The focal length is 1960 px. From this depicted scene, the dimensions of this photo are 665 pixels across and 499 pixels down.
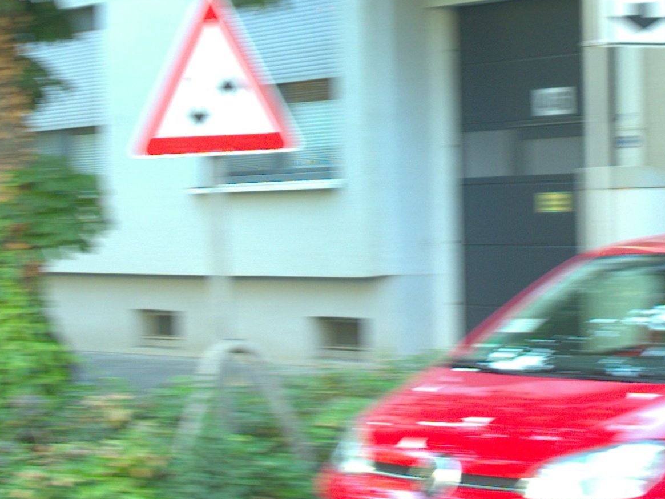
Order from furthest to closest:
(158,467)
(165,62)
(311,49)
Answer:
(165,62), (311,49), (158,467)

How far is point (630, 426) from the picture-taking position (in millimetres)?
6511

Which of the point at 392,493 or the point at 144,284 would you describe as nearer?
the point at 392,493

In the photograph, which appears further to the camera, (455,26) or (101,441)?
(455,26)

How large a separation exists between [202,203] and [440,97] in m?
3.00

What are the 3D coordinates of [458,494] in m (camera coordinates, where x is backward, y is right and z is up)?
(-6.57, 0.42, -0.82)

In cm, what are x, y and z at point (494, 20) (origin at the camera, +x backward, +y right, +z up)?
(-1633, 135, 189)

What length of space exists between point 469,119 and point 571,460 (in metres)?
10.3

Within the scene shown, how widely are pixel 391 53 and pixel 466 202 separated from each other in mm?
1394

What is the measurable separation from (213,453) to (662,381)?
2.17m

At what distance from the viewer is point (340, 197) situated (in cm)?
1677

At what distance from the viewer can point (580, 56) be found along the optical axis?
1556cm

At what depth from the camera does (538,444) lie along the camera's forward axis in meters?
6.56

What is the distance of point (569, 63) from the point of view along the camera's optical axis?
15746mm

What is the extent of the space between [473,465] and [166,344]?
13.1m

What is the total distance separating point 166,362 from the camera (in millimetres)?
18837

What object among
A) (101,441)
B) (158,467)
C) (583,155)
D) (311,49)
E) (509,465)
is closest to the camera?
(509,465)

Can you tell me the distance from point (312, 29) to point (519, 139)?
6.77 feet

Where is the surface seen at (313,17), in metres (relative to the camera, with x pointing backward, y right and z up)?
(-17.22, -0.17, 2.03)

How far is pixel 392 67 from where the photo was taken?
1631cm

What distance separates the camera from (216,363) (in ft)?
60.5

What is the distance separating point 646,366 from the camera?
22.8ft

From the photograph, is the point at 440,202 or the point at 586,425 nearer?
the point at 586,425
